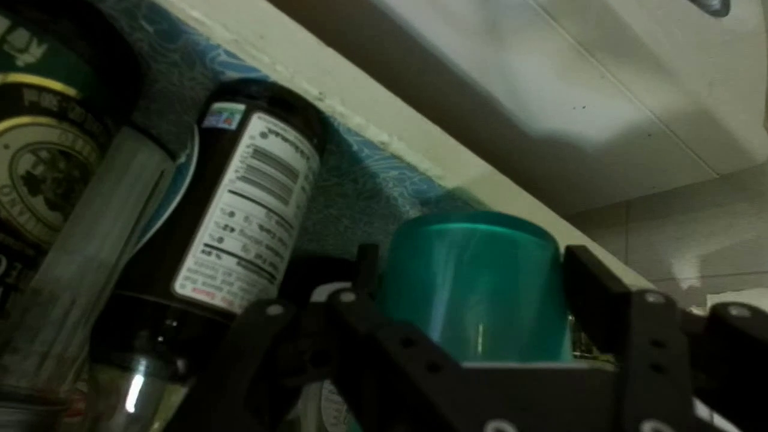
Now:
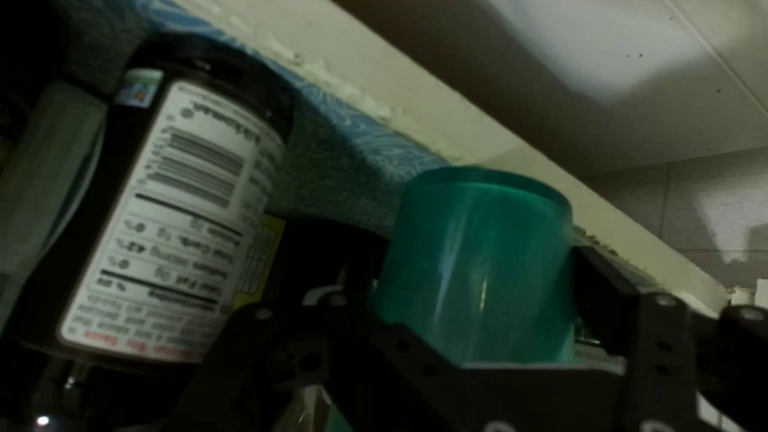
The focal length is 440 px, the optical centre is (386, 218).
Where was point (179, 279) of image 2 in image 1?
[256, 255]
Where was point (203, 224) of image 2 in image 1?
[272, 216]
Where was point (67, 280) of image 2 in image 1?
[178, 251]
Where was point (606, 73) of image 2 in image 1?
[564, 125]
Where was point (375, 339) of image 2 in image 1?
on the gripper
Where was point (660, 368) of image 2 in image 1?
on the gripper
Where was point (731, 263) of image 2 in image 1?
[688, 289]
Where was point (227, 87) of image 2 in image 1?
[288, 119]
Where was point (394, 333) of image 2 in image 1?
on the gripper
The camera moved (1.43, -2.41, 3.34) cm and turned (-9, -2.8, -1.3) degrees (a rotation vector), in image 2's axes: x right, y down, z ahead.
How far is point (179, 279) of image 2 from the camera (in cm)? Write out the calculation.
Match in image 1: (256, 255)
Lens distortion: small
Without the rotation = (256, 255) rotated by (9, 2.8, 1.3) degrees = (279, 183)
Disparity in x = 279 - 179 = 100 px
Pixels from centre = 279 - 386 = -107 px
Depth = (focal length · move right - pixels from centre · move ahead) / disparity = (440 · 1.43 - (-107) · 3.34) / 100 = (629.2 - (-357.38)) / 100 = 986.58 / 100 = 9.9 cm
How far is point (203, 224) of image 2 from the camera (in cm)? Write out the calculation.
Match in image 1: (272, 216)
Lens distortion: small
Without the rotation = (272, 216) rotated by (9, 2.8, 1.3) degrees = (294, 144)
Disparity in x = 294 - 203 = 91 px
Pixels from centre = 294 - 386 = -92 px
Depth = (focal length · move right - pixels from centre · move ahead) / disparity = (440 · 1.43 - (-92) · 3.34) / 91 = (629.2 - (-307.28)) / 91 = 936.48 / 91 = 10.3 cm
